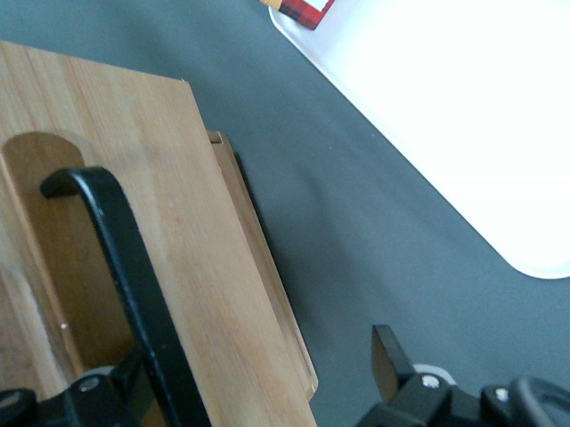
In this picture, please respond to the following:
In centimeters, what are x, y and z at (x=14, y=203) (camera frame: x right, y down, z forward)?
(-10.7, -0.4, 13.3)

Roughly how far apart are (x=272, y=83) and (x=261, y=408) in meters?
0.323

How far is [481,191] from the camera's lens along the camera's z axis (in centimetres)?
30.1

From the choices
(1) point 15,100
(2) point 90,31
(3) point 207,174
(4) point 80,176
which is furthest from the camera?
(2) point 90,31

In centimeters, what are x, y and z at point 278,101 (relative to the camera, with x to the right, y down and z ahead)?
(-1.2, -12.7, 38.6)

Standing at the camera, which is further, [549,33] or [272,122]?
[272,122]

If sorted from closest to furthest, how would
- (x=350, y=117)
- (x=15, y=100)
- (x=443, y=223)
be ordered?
(x=15, y=100) < (x=443, y=223) < (x=350, y=117)

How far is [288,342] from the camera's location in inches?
15.69

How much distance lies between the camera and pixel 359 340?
1.281 feet

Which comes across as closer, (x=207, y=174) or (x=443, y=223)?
(x=207, y=174)

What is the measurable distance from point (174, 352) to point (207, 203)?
0.111m

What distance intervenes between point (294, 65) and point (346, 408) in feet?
1.333

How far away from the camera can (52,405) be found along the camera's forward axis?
9.8 cm

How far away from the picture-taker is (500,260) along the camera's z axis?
11.98 inches

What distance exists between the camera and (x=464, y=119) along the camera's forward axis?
0.975 feet

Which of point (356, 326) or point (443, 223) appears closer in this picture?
point (443, 223)

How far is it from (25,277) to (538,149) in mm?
344

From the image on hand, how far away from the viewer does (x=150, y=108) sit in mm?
201

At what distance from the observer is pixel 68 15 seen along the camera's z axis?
539 millimetres

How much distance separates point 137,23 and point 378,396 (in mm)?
572

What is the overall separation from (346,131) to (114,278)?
29.0 cm

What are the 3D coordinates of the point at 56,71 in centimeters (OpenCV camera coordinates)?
(-11.2, -6.9, 16.3)

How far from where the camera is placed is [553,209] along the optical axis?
278 millimetres
